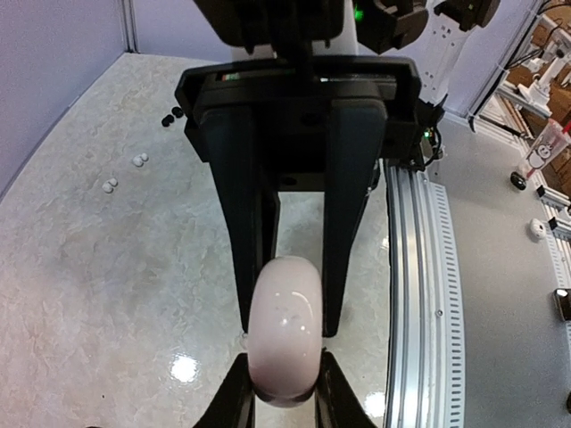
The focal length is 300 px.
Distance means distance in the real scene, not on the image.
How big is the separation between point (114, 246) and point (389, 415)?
1.491 feet

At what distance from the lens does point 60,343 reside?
306 mm

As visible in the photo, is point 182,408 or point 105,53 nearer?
point 182,408

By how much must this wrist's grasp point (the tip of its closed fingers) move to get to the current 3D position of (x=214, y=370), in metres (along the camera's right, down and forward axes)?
(-0.085, 0.146, 0.242)

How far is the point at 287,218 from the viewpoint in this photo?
1.560 ft

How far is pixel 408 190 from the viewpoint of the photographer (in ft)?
1.81

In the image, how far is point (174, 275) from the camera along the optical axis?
1.296 ft

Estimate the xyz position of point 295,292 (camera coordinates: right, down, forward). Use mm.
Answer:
(3, 22, 79)

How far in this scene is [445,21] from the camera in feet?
1.13

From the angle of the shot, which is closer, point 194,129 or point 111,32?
point 194,129

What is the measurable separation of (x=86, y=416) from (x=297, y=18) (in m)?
0.44

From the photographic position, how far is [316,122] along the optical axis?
0.358 ft

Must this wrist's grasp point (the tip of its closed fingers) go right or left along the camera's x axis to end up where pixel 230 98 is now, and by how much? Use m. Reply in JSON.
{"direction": "left", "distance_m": 0.019}

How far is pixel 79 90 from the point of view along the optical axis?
0.58m

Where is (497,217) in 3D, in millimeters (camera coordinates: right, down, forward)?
(477, 16, 562)

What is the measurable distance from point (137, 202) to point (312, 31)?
17.64 inches

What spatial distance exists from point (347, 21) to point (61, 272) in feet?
1.54

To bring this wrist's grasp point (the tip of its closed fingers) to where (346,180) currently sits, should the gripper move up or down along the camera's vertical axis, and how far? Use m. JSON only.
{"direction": "up", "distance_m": 0.062}

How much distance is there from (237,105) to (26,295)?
0.46m

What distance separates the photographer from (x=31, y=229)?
384mm

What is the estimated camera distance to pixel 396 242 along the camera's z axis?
0.48 meters

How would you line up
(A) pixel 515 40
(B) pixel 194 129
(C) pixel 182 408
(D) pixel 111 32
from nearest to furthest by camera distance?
1. (B) pixel 194 129
2. (C) pixel 182 408
3. (A) pixel 515 40
4. (D) pixel 111 32

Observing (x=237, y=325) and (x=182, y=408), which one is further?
(x=237, y=325)

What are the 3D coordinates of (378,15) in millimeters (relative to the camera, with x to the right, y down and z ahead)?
(62, -127, 164)

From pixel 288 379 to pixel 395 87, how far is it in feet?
0.35

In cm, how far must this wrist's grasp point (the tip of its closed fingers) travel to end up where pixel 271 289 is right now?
3.4

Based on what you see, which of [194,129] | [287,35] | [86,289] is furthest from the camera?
[86,289]
